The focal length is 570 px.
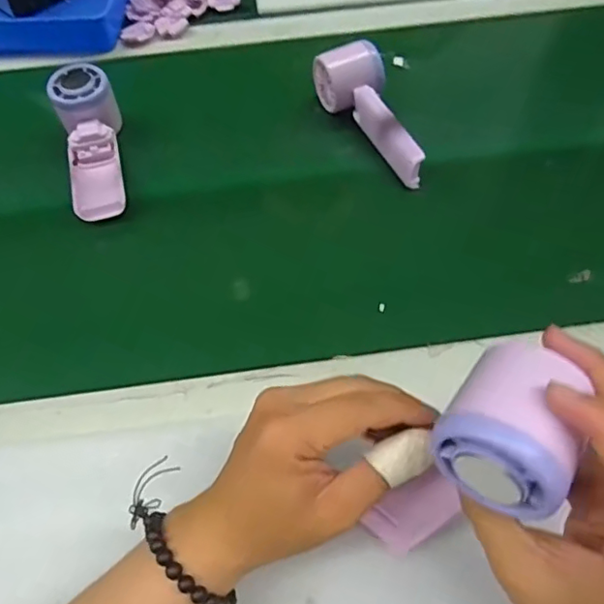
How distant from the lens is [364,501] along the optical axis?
283 millimetres

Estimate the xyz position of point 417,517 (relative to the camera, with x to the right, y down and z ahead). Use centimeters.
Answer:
(6.8, 12.7, 33.6)

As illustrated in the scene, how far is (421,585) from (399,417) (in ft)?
0.383

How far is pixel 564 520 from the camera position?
0.957 ft

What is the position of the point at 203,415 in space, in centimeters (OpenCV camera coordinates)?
(-7.0, 8.1, 40.5)

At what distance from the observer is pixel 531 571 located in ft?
0.821

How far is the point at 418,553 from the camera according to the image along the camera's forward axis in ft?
1.082

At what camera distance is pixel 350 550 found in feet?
1.118

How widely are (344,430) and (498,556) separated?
0.089 meters

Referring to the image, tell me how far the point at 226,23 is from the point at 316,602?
0.601 metres

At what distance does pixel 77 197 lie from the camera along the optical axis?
495 millimetres

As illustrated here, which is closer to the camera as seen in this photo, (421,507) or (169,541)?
(169,541)

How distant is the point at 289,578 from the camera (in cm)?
34.0

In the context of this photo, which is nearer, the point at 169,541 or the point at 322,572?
the point at 169,541

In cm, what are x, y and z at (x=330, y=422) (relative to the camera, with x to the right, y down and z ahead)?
(1.3, 5.7, 26.9)

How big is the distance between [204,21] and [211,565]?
59.6 centimetres

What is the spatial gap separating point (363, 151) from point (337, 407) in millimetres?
379

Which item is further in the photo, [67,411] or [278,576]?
[67,411]

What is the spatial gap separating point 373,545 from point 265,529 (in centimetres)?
9.2

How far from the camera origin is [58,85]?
0.531m

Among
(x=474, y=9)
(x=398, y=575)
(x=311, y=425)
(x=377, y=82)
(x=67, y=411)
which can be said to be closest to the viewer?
(x=311, y=425)

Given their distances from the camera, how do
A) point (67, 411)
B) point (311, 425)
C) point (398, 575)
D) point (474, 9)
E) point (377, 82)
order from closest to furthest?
1. point (311, 425)
2. point (398, 575)
3. point (67, 411)
4. point (377, 82)
5. point (474, 9)

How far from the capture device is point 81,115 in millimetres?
535
